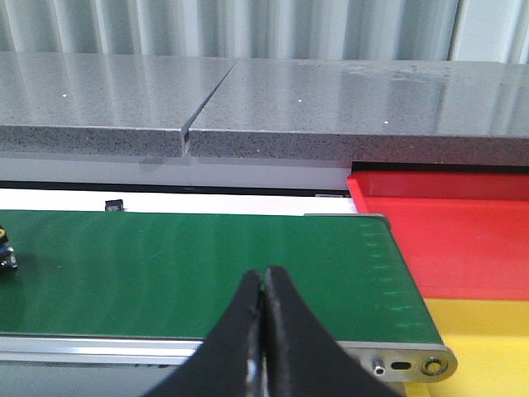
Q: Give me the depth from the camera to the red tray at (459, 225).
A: Approximately 49 cm
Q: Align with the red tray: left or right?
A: Right
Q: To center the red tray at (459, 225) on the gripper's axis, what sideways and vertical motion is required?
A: 23 cm to the right, 14 cm down
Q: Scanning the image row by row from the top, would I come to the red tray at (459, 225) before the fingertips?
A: Yes
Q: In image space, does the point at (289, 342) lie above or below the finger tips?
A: Below
